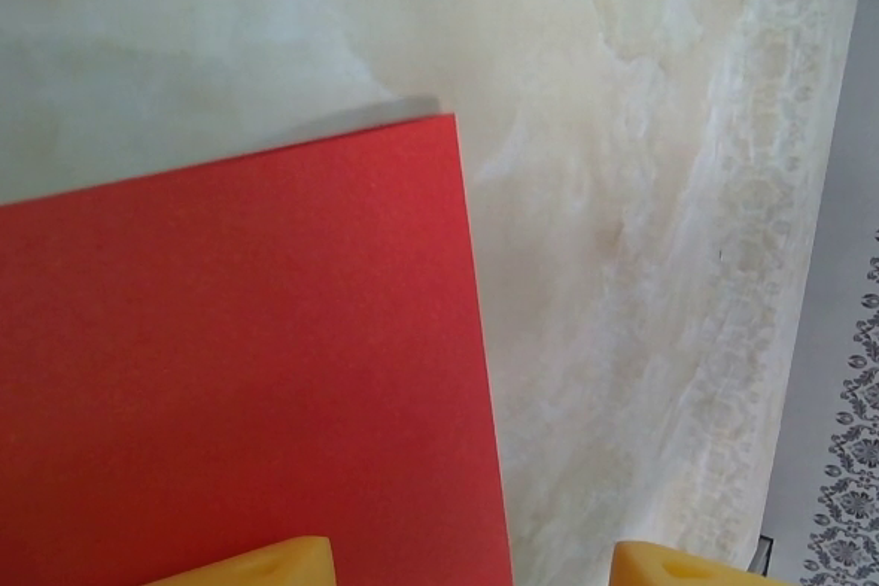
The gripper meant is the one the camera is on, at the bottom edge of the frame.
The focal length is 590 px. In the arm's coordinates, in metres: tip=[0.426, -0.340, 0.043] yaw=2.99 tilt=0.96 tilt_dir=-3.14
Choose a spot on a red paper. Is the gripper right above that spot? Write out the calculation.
Red paper: pixel (243, 366)
Where the gripper would land: (381, 523)
Error right in the image ≈ -0.021 m
Error up in the image ≈ 0.035 m
Image right, in the arm's axes = (cos(yaw), sin(yaw)) = (cos(2.99), sin(2.99)) = (-0.989, 0.151)
Image up, in the arm's axes = (-sin(yaw), cos(yaw)) = (-0.151, -0.989)
Move = error right × image right + error up × image up = -0.021 × (-0.989, 0.151) + 0.035 × (-0.151, -0.989) = (0.015, -0.038) m
Target = tip + move = (0.426, -0.340) + (0.015, -0.038) = (0.441, -0.378) m
Length of the move = √(0.015² + (-0.038)²) = 0.041 m
Lined up (within 0.02 m)? 0.041 ≥ 0.02, so no
